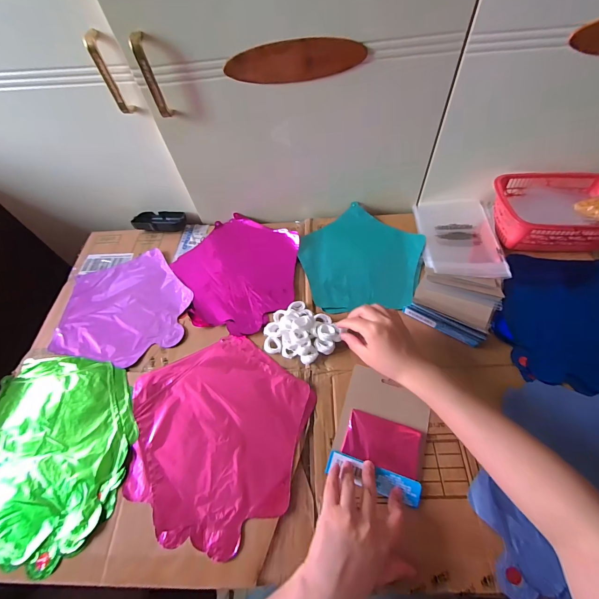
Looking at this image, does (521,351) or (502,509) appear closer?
(502,509)

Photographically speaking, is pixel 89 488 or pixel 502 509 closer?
pixel 502 509

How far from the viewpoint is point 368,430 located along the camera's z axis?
0.427 m

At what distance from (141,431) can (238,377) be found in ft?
0.499

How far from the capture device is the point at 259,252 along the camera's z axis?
2.027 ft

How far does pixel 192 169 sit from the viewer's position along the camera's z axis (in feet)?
1.977

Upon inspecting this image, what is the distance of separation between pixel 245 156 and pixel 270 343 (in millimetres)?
389

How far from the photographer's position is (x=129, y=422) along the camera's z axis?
45.5cm

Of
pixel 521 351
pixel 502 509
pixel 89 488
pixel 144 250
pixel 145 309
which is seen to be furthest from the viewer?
pixel 144 250

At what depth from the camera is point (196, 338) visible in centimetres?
52.4

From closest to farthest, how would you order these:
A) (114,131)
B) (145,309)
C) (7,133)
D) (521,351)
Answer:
(521,351) < (145,309) < (7,133) < (114,131)

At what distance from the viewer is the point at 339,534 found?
32.1 cm

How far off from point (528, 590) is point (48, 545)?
55.9 centimetres

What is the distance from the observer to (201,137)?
584 mm

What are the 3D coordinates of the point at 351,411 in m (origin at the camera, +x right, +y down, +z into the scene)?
(0.072, 0.157, 0.442)

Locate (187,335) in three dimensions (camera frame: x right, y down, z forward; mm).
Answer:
(-190, 60, 530)

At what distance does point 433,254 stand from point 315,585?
49.8 centimetres

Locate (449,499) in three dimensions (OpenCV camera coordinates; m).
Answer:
(0.185, 0.247, 0.389)

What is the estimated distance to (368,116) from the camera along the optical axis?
0.618m

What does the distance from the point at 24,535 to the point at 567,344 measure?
793 millimetres

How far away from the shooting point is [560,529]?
0.938ft

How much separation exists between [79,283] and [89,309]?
0.070 meters

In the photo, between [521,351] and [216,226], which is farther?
[216,226]
